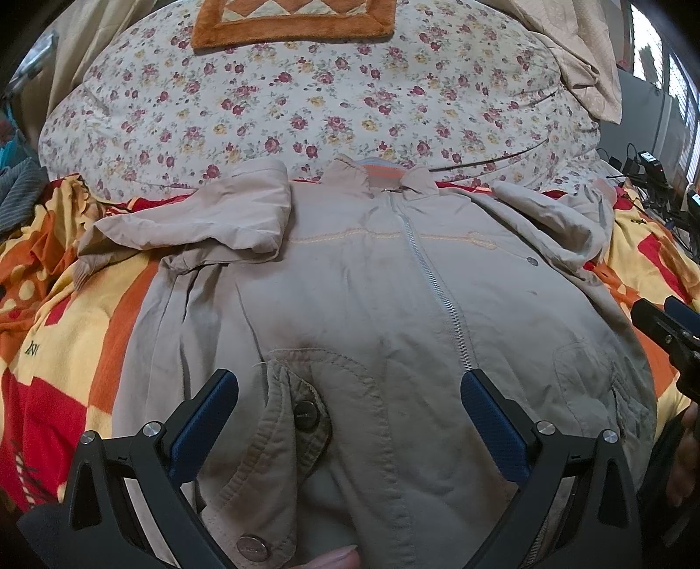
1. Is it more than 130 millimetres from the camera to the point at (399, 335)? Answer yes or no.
yes
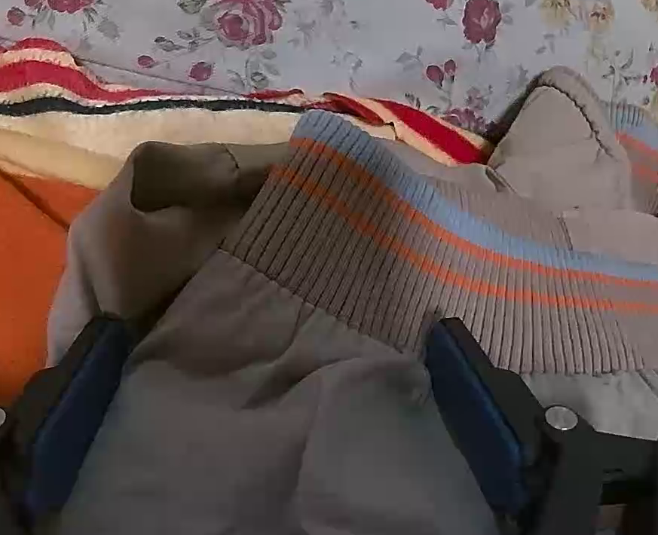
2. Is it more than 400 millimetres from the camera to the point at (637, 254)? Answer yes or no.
no
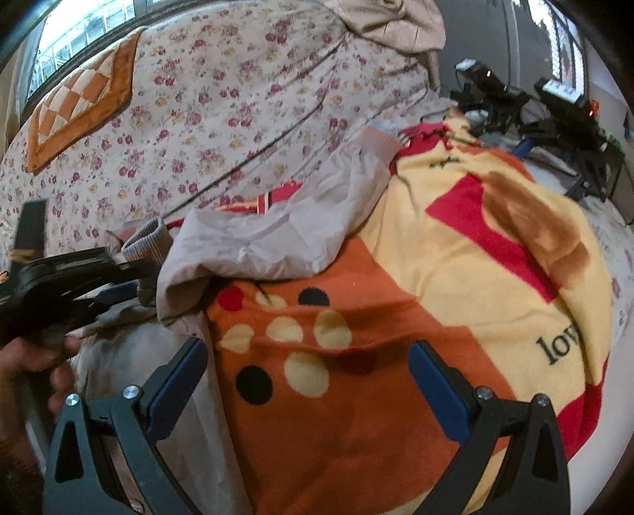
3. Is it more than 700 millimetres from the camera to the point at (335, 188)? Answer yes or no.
no
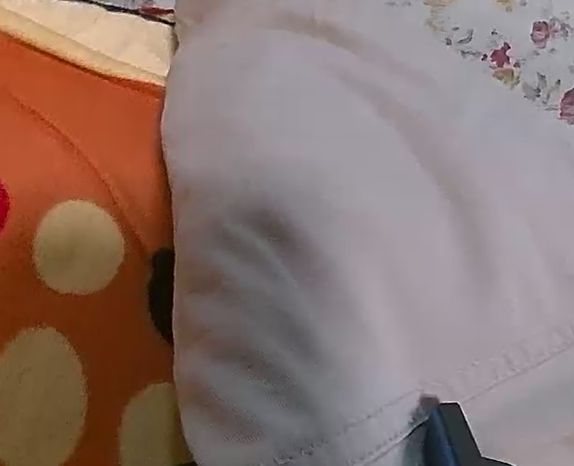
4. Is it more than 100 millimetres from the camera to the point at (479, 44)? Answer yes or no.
yes
